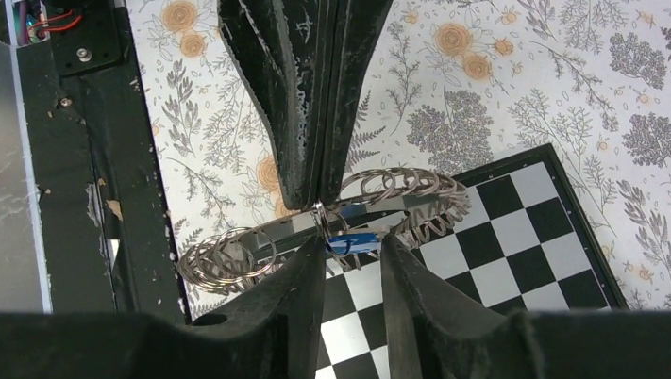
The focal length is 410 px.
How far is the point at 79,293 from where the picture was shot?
0.396 m

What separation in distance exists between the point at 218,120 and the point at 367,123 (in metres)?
0.155

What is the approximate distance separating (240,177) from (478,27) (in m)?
0.302

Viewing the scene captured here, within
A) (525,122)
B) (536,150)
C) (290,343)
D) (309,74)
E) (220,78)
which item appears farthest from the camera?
(220,78)

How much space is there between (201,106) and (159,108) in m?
0.044

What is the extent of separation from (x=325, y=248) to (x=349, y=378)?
25.1cm

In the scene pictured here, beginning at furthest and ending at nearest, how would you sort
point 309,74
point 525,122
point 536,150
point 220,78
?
point 220,78
point 525,122
point 536,150
point 309,74

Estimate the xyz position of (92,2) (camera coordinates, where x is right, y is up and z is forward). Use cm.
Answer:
(-26.8, 20.6, 46.0)

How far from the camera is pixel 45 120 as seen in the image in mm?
437

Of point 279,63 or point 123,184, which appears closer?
point 279,63

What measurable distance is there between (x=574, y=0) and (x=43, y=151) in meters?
0.591

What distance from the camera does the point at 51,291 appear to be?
0.397 m

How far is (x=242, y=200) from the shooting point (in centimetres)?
41.0

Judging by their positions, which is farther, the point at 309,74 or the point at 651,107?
the point at 651,107

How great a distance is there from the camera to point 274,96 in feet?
0.459

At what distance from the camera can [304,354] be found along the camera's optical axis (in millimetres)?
93

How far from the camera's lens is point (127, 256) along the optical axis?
40.3 centimetres

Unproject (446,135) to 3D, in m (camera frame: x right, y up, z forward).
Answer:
(0.114, 0.056, 0.414)

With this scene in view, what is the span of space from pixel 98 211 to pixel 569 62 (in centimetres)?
51.1

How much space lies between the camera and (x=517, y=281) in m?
0.358

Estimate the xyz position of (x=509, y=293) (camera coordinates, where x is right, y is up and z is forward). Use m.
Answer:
(0.156, -0.093, 0.356)

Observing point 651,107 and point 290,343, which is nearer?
point 290,343

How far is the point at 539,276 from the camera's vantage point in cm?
35.8
